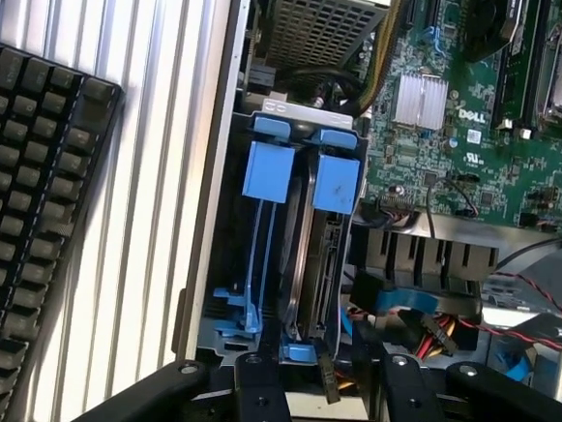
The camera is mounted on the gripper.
### Is point (122, 337) more distant from the camera than 20 centimetres? (yes/no)
yes

### how far away is point (289, 205) from the camera in this shot
Give it in centimetres. Just the number.
20.8

### What depth does the camera see the board at (484, 164) at in centimetres? Just the number.
34.5

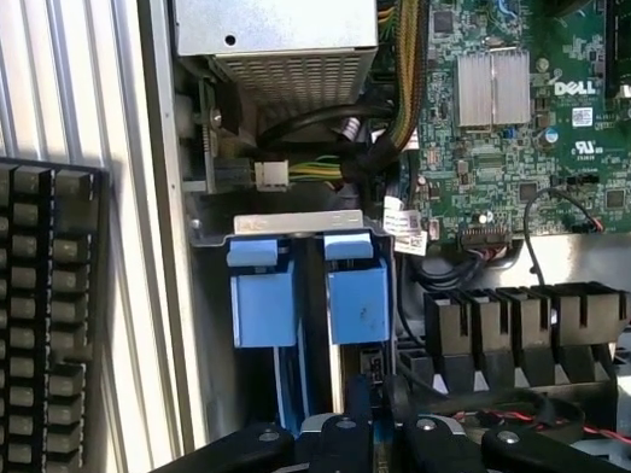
### Is the green motherboard at (558, 106) more distant from the camera than 40 centimetres? (yes/no)
no

### how far away is point (530, 214) from the camera in this shot
Give it in centimetres. Just the number.
30.2

### What depth does the camera see point (509, 263) at in centimetres? Just the number.
31.6

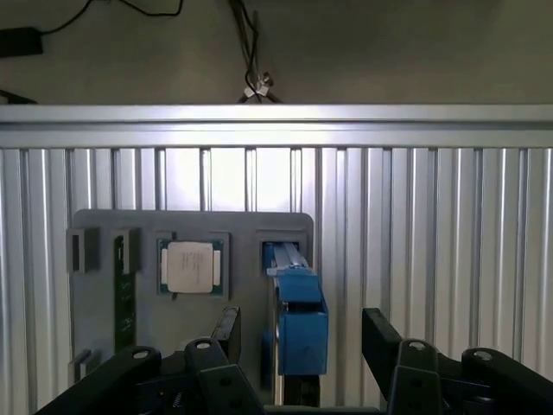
### Is point (74, 243) more distant from the camera than 59 centimetres? (yes/no)
no

### how far away is the disk at (301, 341) from the camera in this shot
Give it in centimetres. Just the number.
13.7

### What depth does the camera see point (443, 367) at in centimetres? Just the number.
10.2

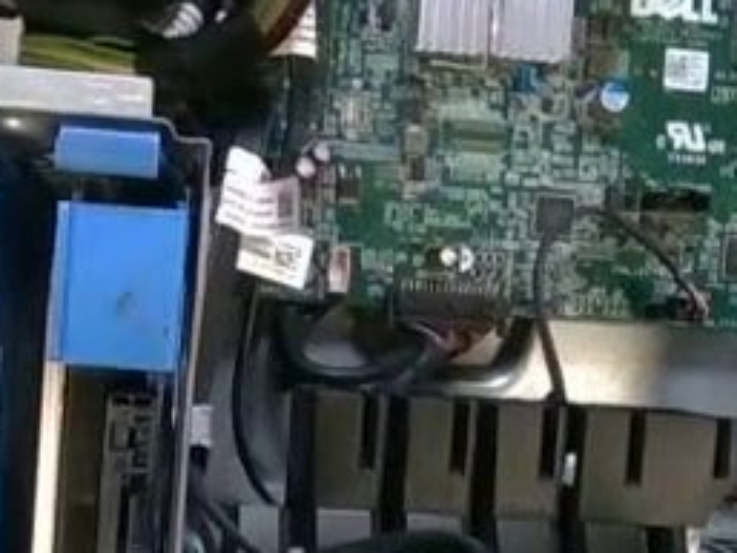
### Is point (371, 339) more distant from the camera than 60 centimetres? (yes/no)
no

### how far away is point (695, 431) from the camera in this shot
Give it in centimetres. Just the number.
26.8

### What depth does the camera see point (334, 497) at in centimetres? Just the number.
25.1

